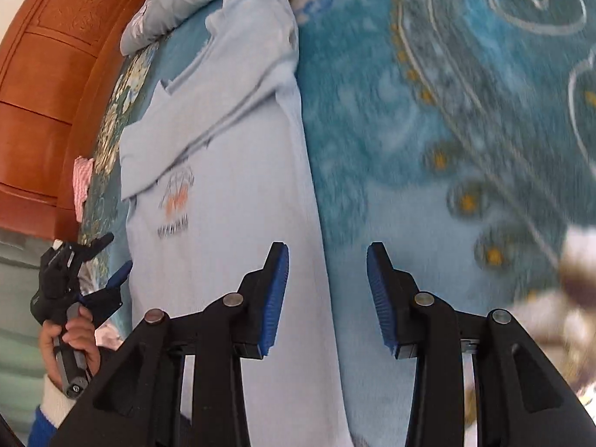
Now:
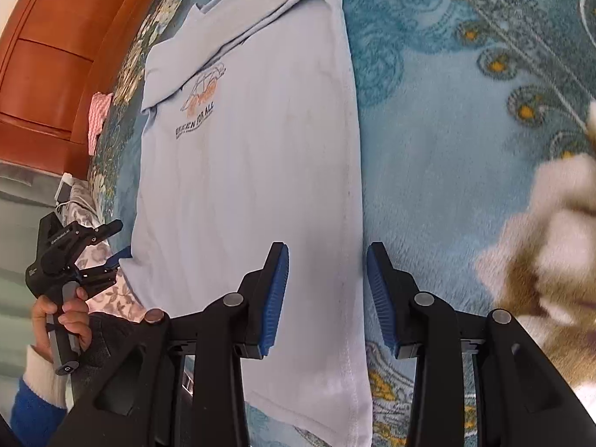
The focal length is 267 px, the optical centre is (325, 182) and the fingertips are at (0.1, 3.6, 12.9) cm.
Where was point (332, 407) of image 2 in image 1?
out of view
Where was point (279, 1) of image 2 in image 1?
[238, 98]
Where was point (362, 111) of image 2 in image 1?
[329, 255]
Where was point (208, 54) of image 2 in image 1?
[176, 151]
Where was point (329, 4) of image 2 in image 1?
[286, 115]
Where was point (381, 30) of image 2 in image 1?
[343, 152]
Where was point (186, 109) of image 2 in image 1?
[164, 209]
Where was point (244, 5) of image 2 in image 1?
[206, 95]
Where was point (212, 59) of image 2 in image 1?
[181, 156]
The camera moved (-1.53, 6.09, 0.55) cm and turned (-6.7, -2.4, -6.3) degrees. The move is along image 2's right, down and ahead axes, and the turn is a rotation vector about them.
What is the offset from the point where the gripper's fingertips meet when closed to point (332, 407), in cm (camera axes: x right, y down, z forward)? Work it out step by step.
In image 1: out of view, so can't triangulate
Depth by eye: about 11.4 cm
Right of the camera: about 0.4 cm
Down from the camera: about 13.1 cm
Offset = (right, down, depth) - fingertips = (0.4, 13.1, 11.4) - (0.1, 3.6, 12.9) = (0.3, 9.5, -1.5) cm
Between the fingers? no
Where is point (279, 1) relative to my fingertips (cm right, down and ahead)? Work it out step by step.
In image 1: (238, 98)
Lens distortion: too large to triangulate
Depth by eye: about 19.4 cm
Right of the camera: about -4.1 cm
Down from the camera: about -16.0 cm
Offset = (right, down, depth) - fingertips = (-4.1, -16.0, 19.4) - (0.1, 3.6, 12.9) = (-4.2, -19.6, 6.5) cm
Between the fingers? no
